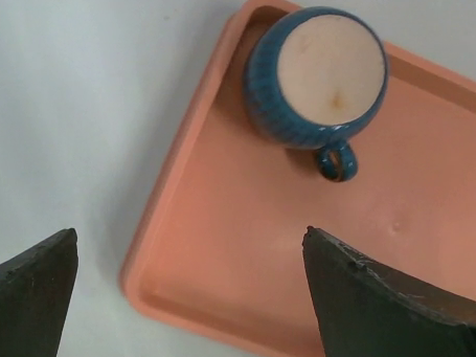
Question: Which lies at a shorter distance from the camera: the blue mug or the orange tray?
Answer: blue mug

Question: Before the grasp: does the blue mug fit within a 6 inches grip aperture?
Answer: Yes

